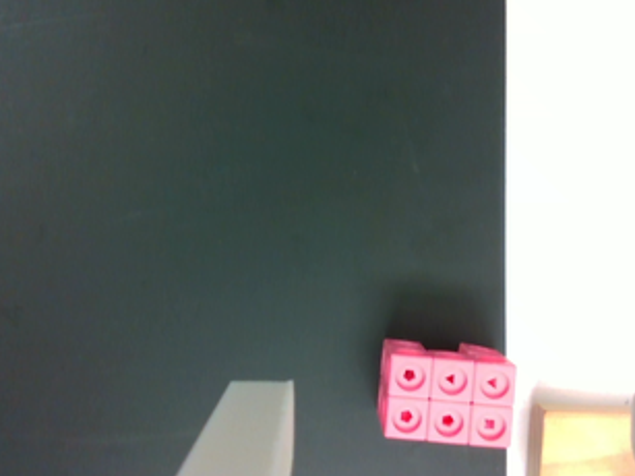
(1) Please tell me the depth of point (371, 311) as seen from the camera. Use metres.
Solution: 0.336 metres
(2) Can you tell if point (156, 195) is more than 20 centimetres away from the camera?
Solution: Yes
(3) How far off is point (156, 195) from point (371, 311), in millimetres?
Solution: 129 millimetres
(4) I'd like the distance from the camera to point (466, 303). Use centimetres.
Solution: 33.5 centimetres
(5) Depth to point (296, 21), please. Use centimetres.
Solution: 33.2 centimetres
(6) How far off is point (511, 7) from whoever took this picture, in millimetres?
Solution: 330 millimetres
